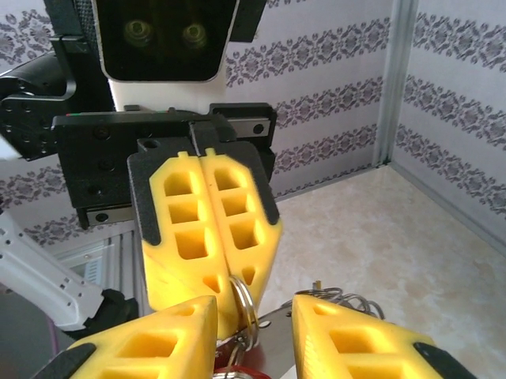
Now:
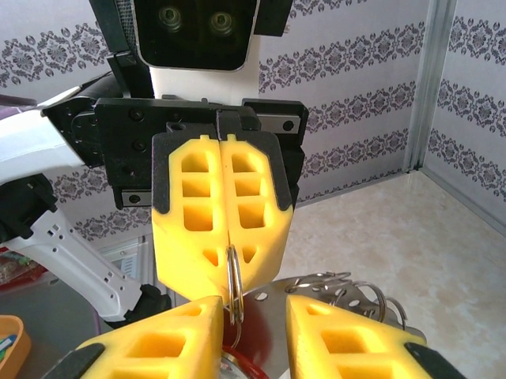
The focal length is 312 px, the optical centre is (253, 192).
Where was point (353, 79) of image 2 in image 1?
[321, 74]
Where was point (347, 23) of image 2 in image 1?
[314, 17]
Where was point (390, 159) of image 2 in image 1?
[360, 154]
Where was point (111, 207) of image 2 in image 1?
[72, 208]
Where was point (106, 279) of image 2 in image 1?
[62, 286]
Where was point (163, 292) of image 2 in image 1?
[128, 297]
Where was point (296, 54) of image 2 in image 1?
[263, 47]
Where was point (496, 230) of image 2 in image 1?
[460, 222]
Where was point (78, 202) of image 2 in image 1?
[35, 204]
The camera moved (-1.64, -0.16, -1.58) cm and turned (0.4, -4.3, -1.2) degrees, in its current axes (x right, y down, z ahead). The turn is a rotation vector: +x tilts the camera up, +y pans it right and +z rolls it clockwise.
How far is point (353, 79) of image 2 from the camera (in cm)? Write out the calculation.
Same point in image 1: (321, 74)
Lens distortion: small
With the camera's turn undone = (321, 74) rotated by (-0.4, 4.3, 1.2) degrees = (348, 76)
Parallax in x = 348 - 353 = -5 px, too small to triangulate
Depth ≈ 73.2 cm
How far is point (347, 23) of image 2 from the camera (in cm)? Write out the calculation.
Same point in image 1: (314, 17)
Lens distortion: small
With the camera's turn undone = (314, 17) rotated by (-0.4, 4.3, 1.2) degrees = (342, 18)
Parallax in x = 342 - 347 = -5 px, too small to triangulate
Depth ≈ 65.5 cm
